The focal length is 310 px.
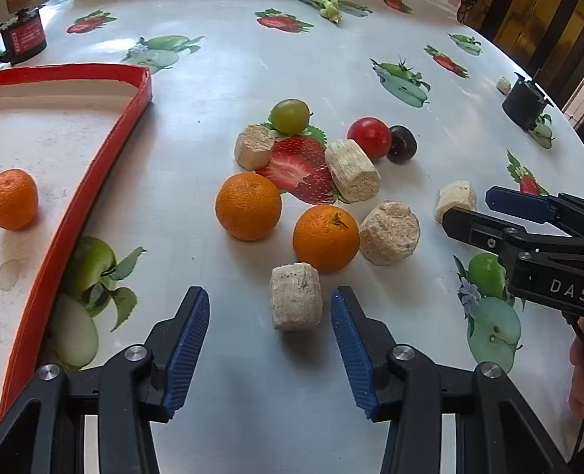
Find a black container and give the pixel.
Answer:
(524, 103)

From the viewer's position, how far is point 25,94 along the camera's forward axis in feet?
0.60

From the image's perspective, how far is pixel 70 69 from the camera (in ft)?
0.58

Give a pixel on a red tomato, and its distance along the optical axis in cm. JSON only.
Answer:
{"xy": [368, 137], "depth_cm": 19.7}

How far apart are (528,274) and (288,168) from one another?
15.5 cm

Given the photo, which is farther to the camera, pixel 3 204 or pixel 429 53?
pixel 429 53

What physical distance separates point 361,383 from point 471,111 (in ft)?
1.19

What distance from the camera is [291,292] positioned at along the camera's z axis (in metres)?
0.13

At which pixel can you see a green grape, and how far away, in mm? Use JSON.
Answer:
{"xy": [291, 117], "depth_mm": 201}

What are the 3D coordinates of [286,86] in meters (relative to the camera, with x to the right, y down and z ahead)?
(-0.004, -0.132, 0.248)

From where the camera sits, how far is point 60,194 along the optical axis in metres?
0.15

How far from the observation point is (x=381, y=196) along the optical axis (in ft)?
0.67

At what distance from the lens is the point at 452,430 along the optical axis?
0.13 metres

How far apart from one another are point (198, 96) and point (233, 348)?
191mm

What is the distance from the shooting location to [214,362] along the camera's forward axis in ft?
0.43

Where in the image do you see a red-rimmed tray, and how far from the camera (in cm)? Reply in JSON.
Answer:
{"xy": [119, 136], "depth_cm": 15.9}

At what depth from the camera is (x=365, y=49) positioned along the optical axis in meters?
0.33

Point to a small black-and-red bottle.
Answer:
(21, 32)

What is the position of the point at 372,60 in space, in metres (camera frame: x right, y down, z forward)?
(0.100, -0.208, 0.315)

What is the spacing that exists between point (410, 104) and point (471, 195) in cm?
13.8

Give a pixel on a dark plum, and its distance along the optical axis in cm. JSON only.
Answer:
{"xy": [402, 143], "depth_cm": 21.0}

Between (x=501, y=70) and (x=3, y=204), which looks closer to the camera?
(x=3, y=204)
